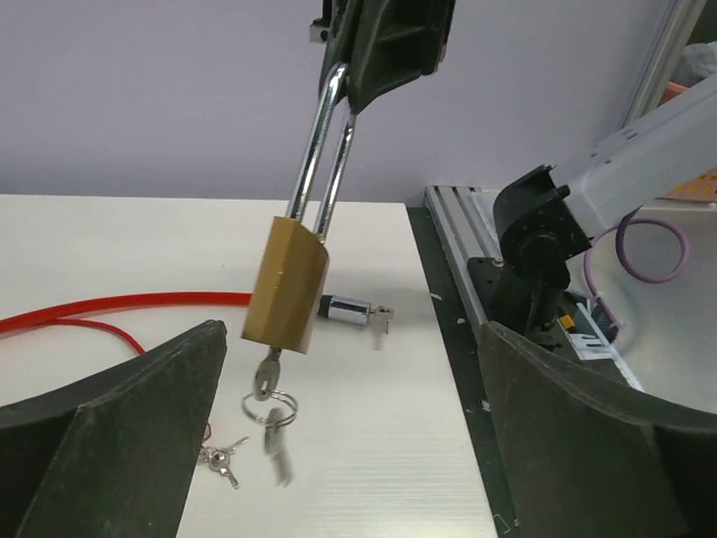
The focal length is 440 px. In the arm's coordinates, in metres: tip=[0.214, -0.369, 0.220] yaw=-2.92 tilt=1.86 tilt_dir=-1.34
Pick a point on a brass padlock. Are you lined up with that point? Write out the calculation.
Brass padlock: at (295, 263)
Going straight down, the gripper lands: below the image
Gap right in the image ≈ -0.020 m
Gap up in the image ≈ 0.017 m
Image right, in the arm's axes = (cos(yaw), sin(yaw)) = (cos(-2.92), sin(-2.92)) = (-0.976, -0.220)
Image up, in the arm's axes = (-sin(yaw), cos(yaw)) = (0.220, -0.976)
Move = gap right × image right + gap up × image up = -0.020 × (-0.976, -0.220) + 0.017 × (0.220, -0.976) = (0.023, -0.012) m
Target = tip + move = (0.214, -0.369) + (0.023, -0.012) = (0.237, -0.381) m
Length of the move = √(0.023² + (-0.012)²) = 0.026 m
Lined up (within 0.02 m)? 0.026 ≥ 0.02, so no
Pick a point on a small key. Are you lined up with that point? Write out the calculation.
Small key: at (275, 448)
Going straight down, the gripper lands: below the image
Gap right in the image ≈ -0.051 m
Gap up in the image ≈ 0.091 m
Image right, in the arm's axes = (cos(yaw), sin(yaw)) = (cos(-2.92), sin(-2.92)) = (-0.976, -0.220)
Image up, in the arm's axes = (-sin(yaw), cos(yaw)) = (0.220, -0.976)
Move = gap right × image right + gap up × image up = -0.051 × (-0.976, -0.220) + 0.091 × (0.220, -0.976) = (0.070, -0.078) m
Target = tip + move = (0.214, -0.369) + (0.070, -0.078) = (0.284, -0.447) m
Length of the move = √(0.070² + (-0.078)²) = 0.105 m
Lined up (within 0.02 m)? 0.105 ≥ 0.02, so no
